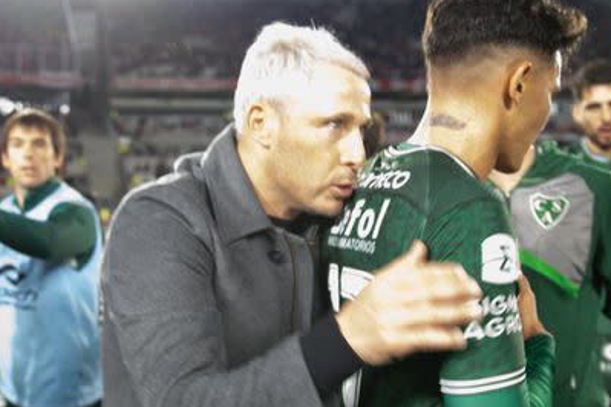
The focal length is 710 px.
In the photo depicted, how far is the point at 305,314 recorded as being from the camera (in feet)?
5.31

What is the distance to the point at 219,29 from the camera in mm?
43067

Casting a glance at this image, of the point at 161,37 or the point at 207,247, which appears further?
the point at 161,37

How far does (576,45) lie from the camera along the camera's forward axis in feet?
6.10

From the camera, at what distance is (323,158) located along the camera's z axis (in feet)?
5.18

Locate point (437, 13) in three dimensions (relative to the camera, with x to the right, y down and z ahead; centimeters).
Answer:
(32, -47, 175)

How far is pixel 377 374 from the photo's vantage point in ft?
5.21

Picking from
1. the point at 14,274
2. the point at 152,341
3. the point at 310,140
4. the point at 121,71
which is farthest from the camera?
the point at 121,71

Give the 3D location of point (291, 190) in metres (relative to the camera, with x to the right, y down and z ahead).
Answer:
(-0.03, -0.03, 1.63)

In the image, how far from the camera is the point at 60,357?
3.77 metres

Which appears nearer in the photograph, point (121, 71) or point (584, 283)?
point (584, 283)

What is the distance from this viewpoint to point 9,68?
115 feet

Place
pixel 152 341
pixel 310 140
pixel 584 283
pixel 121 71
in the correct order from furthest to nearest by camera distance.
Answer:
1. pixel 121 71
2. pixel 584 283
3. pixel 310 140
4. pixel 152 341

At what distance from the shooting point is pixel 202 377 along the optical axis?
1231 millimetres

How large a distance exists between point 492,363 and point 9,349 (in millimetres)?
3244

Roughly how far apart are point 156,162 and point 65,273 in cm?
3225

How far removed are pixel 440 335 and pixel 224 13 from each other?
44.7 meters

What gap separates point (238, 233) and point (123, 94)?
39959 mm

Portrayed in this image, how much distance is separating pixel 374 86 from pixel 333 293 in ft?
129

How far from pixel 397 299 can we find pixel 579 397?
1709mm

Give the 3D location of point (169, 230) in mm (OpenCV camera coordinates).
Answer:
(-278, 55, 1430)

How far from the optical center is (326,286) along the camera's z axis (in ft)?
5.85

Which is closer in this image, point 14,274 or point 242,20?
point 14,274
